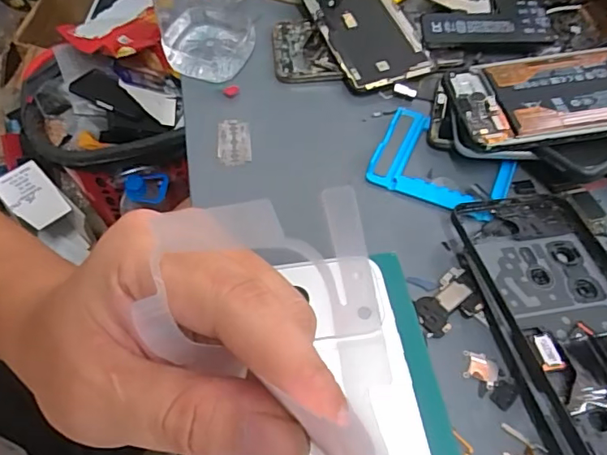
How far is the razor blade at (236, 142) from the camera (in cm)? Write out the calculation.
Edges: (234, 119), (234, 165)
Physical span ≈ 3.1 cm
Span in pixels = 165 - 119 = 46 px
Focal length ≈ 520 px
Depth = focal length * physical span / span in pixels = 520 * 3.1 / 46 = 35.0 cm
